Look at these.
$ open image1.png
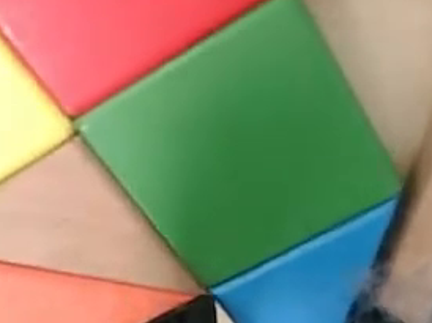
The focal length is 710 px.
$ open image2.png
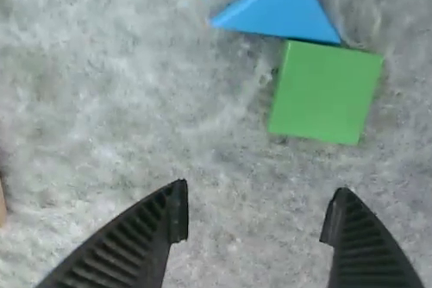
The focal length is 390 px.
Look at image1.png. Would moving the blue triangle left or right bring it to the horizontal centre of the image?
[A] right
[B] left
B
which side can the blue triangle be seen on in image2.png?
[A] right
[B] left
A
